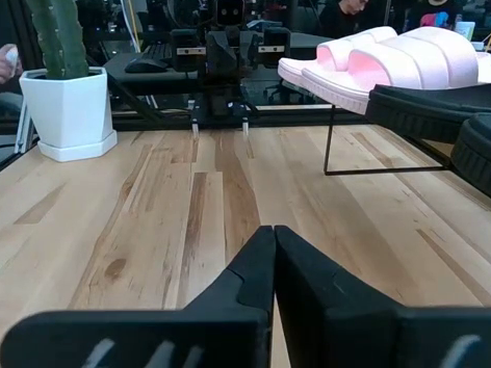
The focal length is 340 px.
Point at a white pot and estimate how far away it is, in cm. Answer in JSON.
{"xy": [68, 103], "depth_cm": 53.2}
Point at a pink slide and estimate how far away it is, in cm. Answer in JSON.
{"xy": [334, 50], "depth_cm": 27.9}
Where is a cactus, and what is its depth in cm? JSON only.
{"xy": [66, 50], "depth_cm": 53.5}
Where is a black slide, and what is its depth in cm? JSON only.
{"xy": [423, 113], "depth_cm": 20.6}
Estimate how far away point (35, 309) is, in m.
0.29
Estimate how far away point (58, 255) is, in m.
0.35
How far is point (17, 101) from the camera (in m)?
0.71
